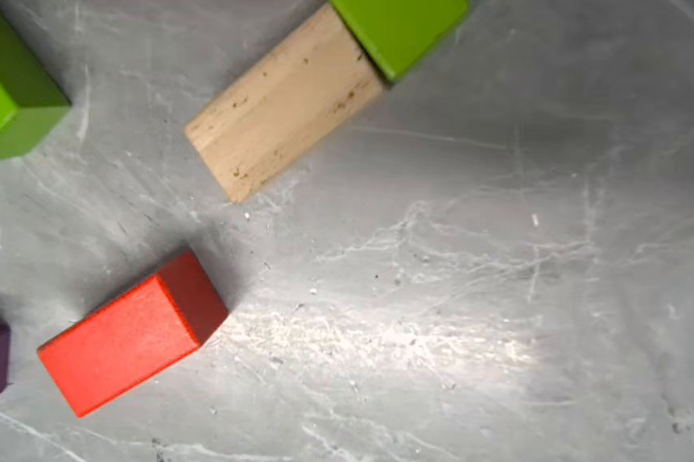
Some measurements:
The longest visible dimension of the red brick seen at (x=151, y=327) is 0.07 metres.
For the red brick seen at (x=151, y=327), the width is 0.03 metres.
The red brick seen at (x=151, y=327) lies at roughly 0.19 metres from the camera.
